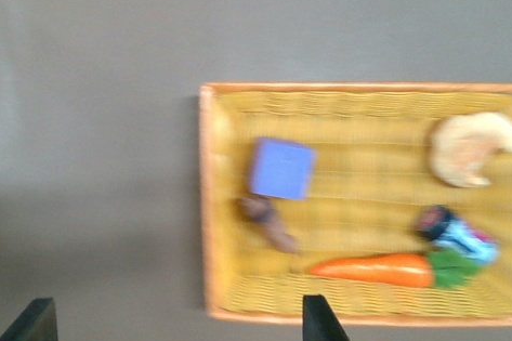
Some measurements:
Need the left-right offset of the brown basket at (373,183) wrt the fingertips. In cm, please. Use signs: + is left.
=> -23.0
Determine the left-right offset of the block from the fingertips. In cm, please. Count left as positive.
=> -10.0
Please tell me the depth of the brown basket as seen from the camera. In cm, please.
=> 54.8
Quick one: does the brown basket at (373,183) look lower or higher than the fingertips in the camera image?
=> higher
